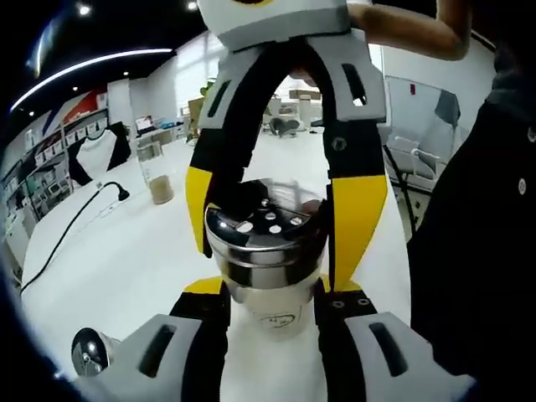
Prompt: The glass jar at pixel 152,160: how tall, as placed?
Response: approx. 11.5 centimeters

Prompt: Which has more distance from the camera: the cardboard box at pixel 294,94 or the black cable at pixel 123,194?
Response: the cardboard box

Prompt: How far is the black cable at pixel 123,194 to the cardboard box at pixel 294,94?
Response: approx. 166.8 centimeters

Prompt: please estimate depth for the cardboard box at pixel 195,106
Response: approx. 86.3 centimeters

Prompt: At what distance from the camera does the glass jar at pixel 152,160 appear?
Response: approx. 27.0 centimeters

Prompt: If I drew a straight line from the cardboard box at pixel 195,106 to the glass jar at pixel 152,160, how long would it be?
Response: approx. 79.2 centimeters

